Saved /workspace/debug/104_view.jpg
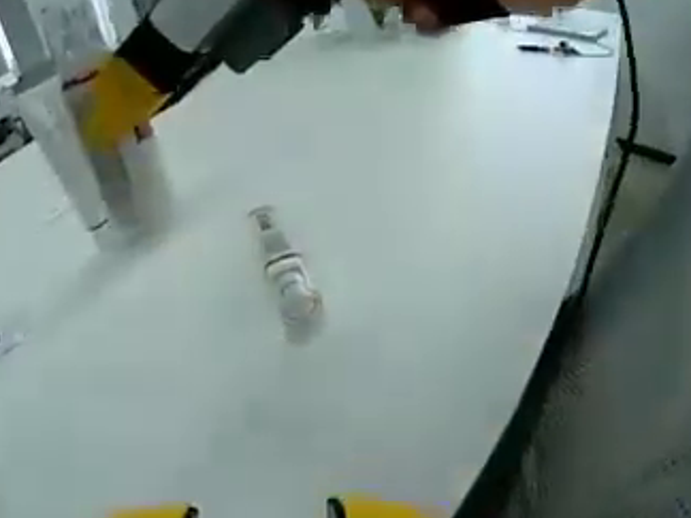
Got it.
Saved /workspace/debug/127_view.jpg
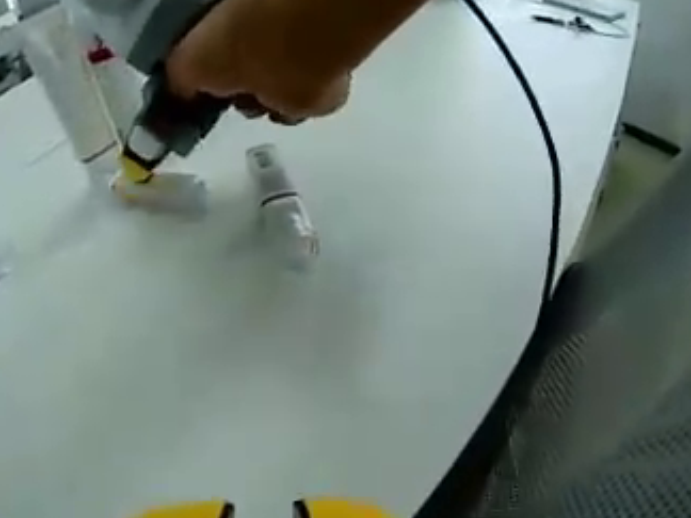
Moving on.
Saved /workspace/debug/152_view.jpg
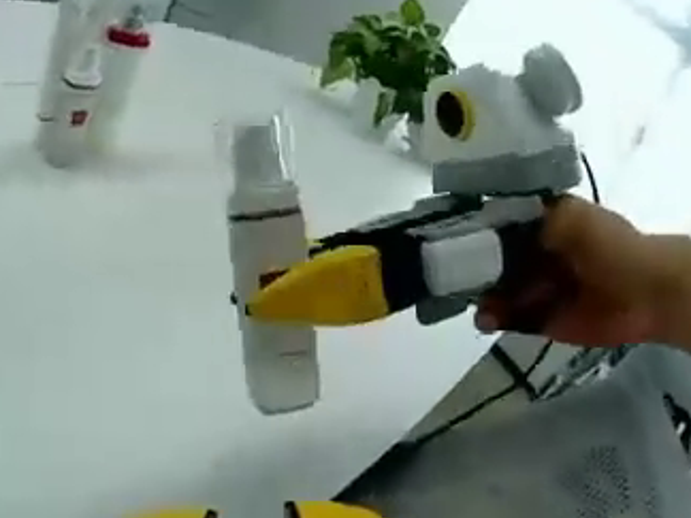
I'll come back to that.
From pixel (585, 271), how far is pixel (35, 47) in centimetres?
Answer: Roughly 75.6 cm
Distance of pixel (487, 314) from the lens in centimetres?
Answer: Roughly 23.5 cm
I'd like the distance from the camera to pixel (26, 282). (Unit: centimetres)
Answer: Roughly 23.2 cm
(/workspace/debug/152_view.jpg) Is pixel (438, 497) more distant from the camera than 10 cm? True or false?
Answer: True
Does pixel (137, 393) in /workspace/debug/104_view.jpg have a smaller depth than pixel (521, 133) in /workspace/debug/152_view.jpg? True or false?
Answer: False
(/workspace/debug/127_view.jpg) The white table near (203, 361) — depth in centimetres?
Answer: Roughly 23.9 cm
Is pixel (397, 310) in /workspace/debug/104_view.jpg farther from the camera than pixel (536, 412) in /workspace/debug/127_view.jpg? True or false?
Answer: True
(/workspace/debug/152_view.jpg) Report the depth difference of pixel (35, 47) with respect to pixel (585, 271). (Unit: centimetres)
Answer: Roughly 32.9 cm
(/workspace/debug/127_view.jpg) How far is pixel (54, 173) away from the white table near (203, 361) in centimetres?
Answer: Roughly 35.2 cm
